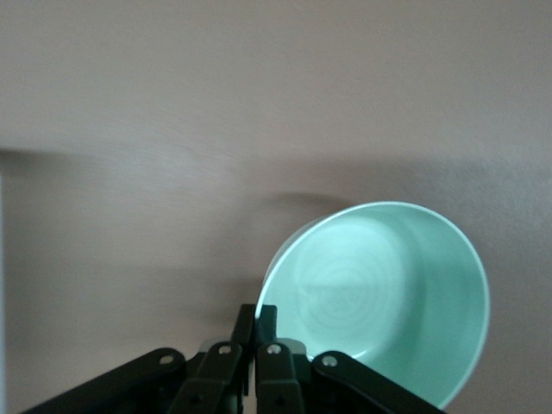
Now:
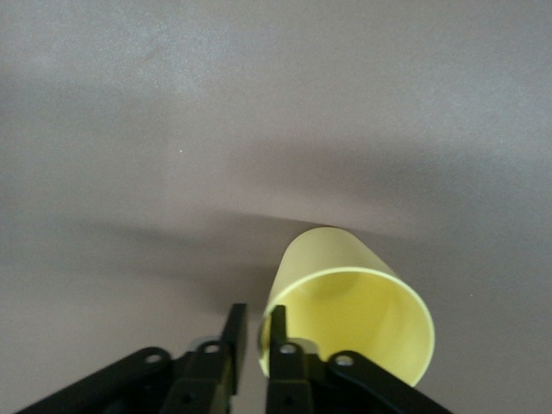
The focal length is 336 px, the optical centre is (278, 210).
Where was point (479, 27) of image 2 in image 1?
[493, 396]
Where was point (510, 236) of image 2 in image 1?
out of view
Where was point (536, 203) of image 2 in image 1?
out of view
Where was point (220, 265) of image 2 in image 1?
out of view
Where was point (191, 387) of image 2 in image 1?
on the gripper
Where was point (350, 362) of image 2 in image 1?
on the gripper
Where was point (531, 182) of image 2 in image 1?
out of view
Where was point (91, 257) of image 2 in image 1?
out of view
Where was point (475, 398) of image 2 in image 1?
out of view
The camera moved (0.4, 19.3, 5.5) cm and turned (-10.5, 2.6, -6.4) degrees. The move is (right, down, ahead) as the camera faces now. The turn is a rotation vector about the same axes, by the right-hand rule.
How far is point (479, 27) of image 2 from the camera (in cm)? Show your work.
Same point in image 1: (493, 396)
Lens distortion: small
With the camera's turn undone = (493, 396) rotated by (10.5, -2.6, 6.4) degrees = (439, 338)
Parallax in y = 338 − 27 = 311 px
Pixels from centre = 338 − 210 = 128 px
Depth = (focal length × move down − pixels from centre × move ahead) ÷ parallax = (336 × 19.3 − 128 × 5.5) ÷ 311 = (6484.8 − 704) ÷ 311 = 5780.8 ÷ 311 = 18.6 cm
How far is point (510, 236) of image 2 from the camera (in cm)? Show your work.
Same point in image 1: out of view, so can't triangulate
Depth by eye ≈ 21.6 cm
